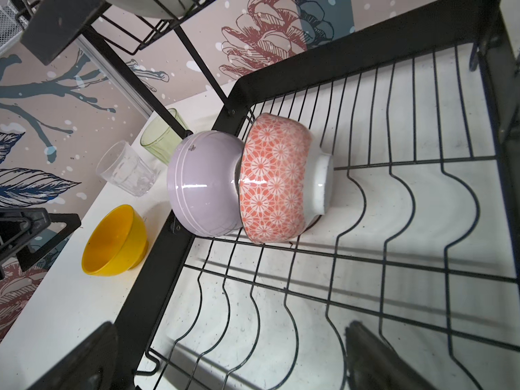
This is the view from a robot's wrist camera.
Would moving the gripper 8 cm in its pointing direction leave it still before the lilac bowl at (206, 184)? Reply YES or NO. YES
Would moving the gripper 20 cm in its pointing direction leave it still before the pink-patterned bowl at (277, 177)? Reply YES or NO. NO
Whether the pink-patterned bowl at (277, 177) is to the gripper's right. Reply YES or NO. YES
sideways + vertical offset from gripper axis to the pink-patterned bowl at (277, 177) 3.6 cm to the right, then 2.6 cm up
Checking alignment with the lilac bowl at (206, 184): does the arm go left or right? Left
